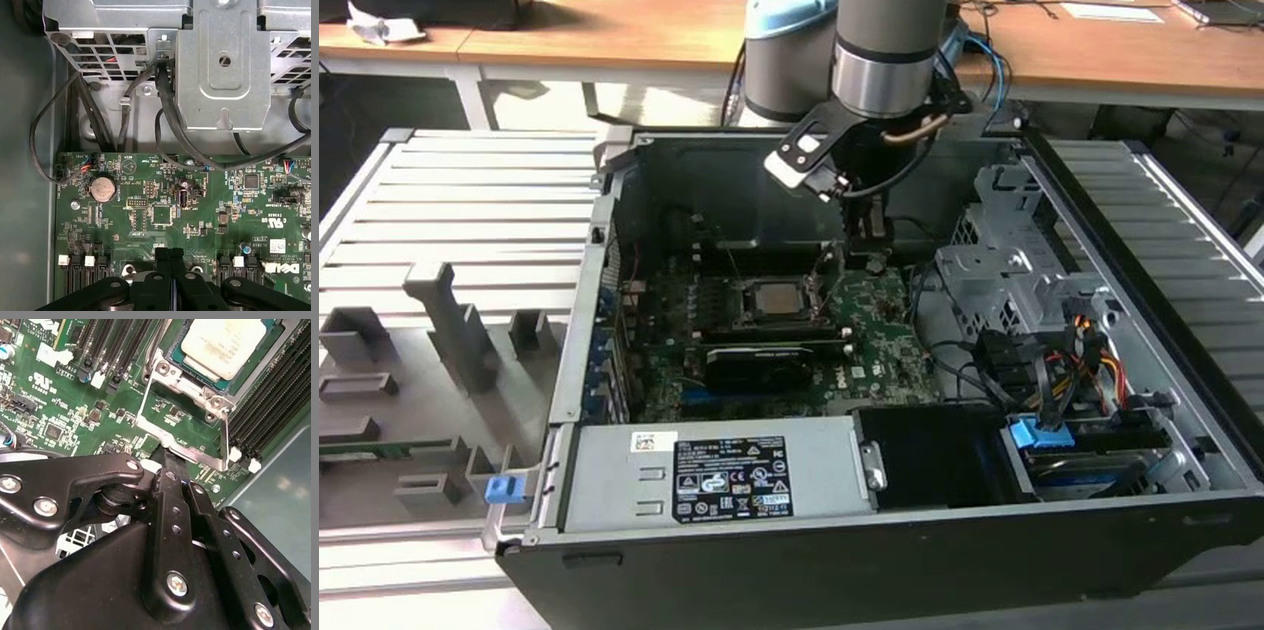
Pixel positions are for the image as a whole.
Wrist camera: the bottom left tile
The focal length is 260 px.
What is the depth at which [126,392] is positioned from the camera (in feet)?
0.62

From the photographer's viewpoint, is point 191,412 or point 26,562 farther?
point 191,412

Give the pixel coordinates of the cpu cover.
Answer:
(185, 452)

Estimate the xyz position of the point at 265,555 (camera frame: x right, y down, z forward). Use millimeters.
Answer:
(43, 32, 102)

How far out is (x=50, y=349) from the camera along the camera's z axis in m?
0.17

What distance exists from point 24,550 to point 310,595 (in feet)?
0.30

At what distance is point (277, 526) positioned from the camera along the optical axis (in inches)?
7.13

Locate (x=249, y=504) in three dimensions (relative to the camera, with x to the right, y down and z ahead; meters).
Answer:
(0.078, 0.025, 0.217)

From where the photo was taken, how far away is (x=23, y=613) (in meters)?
0.05

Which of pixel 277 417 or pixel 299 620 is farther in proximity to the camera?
pixel 277 417

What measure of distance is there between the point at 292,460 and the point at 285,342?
0.08 meters

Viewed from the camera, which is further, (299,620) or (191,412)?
(191,412)

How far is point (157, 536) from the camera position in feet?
0.25

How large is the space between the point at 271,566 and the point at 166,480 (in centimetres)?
5.5

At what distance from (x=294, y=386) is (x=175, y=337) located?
0.09 meters

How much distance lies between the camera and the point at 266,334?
0.17 meters

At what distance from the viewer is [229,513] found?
0.392 feet

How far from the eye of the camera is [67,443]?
20.9 centimetres
